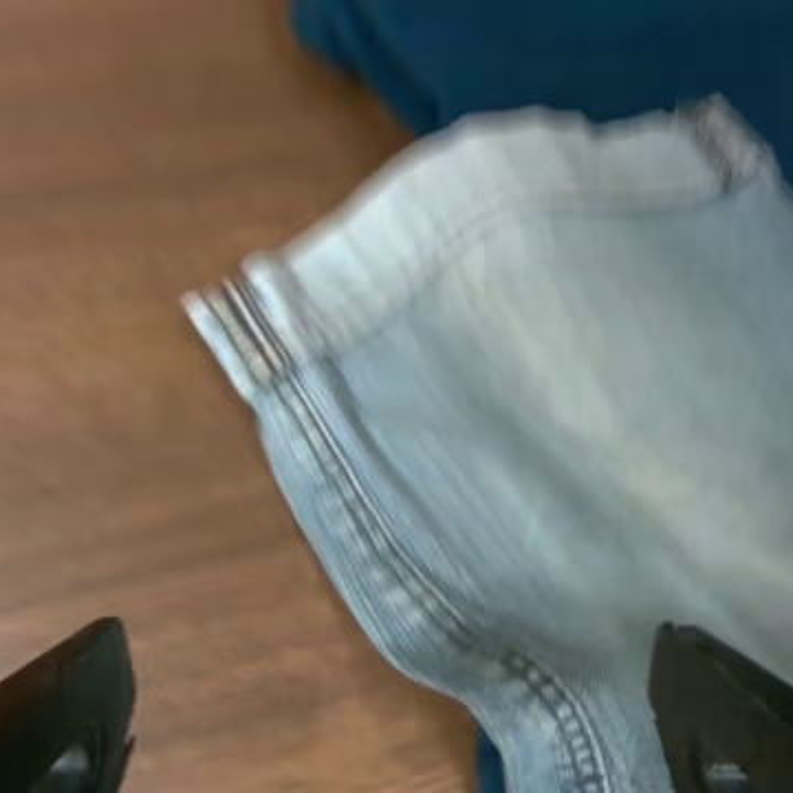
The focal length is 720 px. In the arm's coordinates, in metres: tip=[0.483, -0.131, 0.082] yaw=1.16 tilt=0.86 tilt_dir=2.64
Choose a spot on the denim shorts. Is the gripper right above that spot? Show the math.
Denim shorts: at (622, 426)
Going straight down, the gripper lands at: (366, 686)
Gap right in the image ~ 0.063 m
Gap up in the image ~ 0.063 m
Image right, in the arm's axes = (cos(yaw), sin(yaw)) = (cos(1.16), sin(1.16)) = (0.399, 0.917)
Image up, in the arm's axes = (-sin(yaw), cos(yaw)) = (-0.917, 0.399)
Move = gap right * image right + gap up * image up = 0.063 * (0.399, 0.917) + 0.063 * (-0.917, 0.399) = (-0.033, 0.083) m
Goal = tip + move = (0.483, -0.131) + (-0.033, 0.083) = (0.450, -0.048) m
Length of the move = sqrt((-0.033)**2 + 0.083**2) = 0.089 m
Lined up (within 0.02 m)? 0.089 >= 0.02, so no
